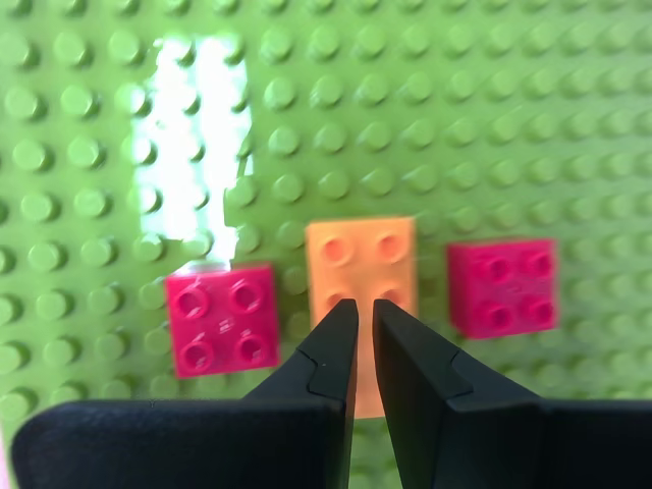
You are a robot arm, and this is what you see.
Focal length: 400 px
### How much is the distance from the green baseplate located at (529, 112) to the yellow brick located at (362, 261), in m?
0.099

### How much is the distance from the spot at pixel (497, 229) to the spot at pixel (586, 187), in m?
0.040

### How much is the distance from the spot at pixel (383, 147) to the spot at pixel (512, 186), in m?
0.054

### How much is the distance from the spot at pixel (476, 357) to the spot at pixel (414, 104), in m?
0.101

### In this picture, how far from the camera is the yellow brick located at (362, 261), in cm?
10.6

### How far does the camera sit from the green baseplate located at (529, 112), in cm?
15.3

